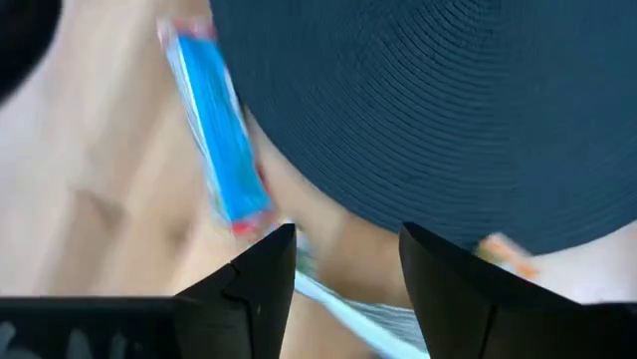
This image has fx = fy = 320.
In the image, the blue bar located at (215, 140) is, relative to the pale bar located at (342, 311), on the left.
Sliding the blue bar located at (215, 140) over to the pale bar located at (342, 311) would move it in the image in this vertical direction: down.
